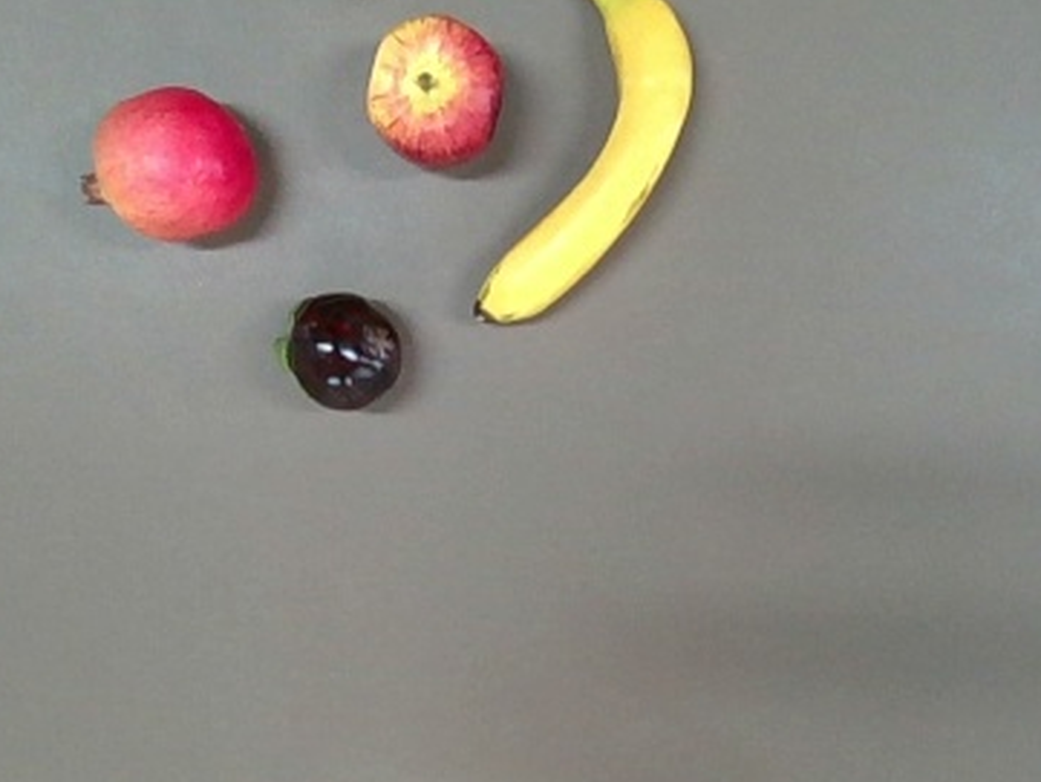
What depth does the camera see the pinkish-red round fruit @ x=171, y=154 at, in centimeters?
54cm
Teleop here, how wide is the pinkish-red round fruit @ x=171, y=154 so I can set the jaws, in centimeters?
8cm
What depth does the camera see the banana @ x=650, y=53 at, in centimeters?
55cm
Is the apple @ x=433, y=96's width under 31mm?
Nope
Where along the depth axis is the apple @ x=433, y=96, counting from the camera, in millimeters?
536mm
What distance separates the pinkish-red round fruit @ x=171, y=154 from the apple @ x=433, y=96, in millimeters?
130mm
